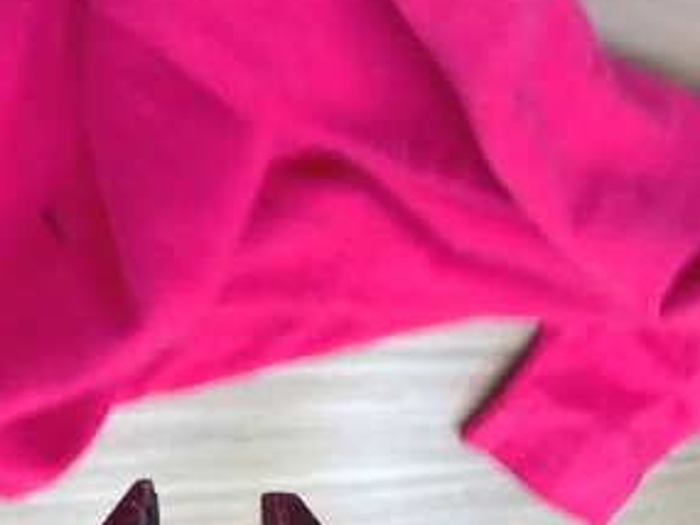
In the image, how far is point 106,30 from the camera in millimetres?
182

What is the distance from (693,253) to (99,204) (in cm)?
15.5

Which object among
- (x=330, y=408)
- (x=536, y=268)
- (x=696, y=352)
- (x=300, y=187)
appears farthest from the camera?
(x=696, y=352)

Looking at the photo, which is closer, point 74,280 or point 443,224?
point 74,280

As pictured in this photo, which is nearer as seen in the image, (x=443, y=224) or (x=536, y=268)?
(x=443, y=224)

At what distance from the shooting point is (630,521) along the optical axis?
447 mm

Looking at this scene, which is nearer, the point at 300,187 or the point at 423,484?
the point at 300,187

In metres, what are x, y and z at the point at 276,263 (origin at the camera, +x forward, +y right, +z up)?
(0.246, -0.019, -0.001)

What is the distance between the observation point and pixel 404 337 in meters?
0.30

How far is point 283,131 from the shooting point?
189mm

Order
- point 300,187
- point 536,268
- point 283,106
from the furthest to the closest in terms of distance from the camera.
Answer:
point 536,268, point 300,187, point 283,106

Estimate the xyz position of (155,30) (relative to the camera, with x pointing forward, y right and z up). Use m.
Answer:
(0.172, -0.034, 0.041)

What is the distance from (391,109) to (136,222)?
2.28 inches

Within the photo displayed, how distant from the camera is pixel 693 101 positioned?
0.27 metres

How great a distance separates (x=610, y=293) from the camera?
25.6 centimetres

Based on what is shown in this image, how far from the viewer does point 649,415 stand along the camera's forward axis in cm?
36.1

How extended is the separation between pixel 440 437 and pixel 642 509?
0.15 meters

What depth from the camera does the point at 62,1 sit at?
0.19 m

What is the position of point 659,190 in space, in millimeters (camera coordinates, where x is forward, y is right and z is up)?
(259, 78, 18)

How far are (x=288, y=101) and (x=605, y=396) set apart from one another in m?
0.21

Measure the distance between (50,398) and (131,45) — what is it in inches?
2.98

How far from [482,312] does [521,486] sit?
0.13 metres

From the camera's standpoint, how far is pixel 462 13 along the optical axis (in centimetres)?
17.6
